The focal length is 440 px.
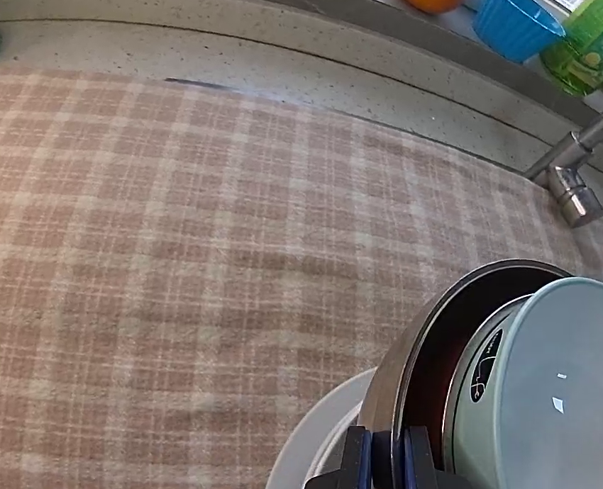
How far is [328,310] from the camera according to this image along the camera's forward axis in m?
0.266

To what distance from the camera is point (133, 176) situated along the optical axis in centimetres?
27.8

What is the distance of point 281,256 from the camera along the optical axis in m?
0.274

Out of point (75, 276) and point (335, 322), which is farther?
point (335, 322)

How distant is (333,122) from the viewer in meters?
0.364

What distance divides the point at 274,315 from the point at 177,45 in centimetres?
32.4

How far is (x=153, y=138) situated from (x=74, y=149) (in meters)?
0.059

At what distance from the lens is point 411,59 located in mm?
466

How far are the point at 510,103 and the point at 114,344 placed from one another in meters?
0.521

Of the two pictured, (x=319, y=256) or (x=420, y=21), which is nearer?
(x=319, y=256)

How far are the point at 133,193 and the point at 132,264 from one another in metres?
0.053

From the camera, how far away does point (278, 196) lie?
0.301 meters

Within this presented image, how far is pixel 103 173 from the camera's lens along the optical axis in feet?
0.895

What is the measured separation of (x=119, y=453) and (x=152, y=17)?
426mm

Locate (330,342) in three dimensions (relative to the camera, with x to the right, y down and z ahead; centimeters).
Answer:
(1.7, 5.9, 25.7)

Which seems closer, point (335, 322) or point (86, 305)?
point (86, 305)

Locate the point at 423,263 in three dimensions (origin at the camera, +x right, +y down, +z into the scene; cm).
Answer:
(8.8, 1.3, 30.5)

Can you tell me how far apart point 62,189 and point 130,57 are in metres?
0.199

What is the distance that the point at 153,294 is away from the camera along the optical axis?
24.0cm

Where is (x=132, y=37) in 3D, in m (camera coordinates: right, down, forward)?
(-0.188, -0.225, 0.407)

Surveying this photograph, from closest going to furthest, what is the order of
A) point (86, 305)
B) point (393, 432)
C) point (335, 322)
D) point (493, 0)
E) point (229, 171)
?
1. point (393, 432)
2. point (86, 305)
3. point (335, 322)
4. point (229, 171)
5. point (493, 0)

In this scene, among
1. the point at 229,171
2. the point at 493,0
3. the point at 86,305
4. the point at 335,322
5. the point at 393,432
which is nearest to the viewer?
the point at 393,432

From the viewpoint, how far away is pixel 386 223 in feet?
1.040
